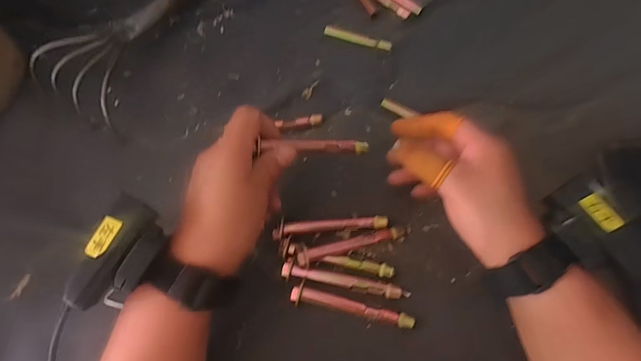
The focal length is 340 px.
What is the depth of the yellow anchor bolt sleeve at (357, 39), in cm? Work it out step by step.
Edges: (324, 29), (391, 47)
Physical size ≈ 8.3 cm
Size in pixels = √((391 - 324)² + (47 - 29)²) = 69 px
Depth = focal length · physical size / size in pixels = 340 · 8.3 / 69 = 40.9 cm
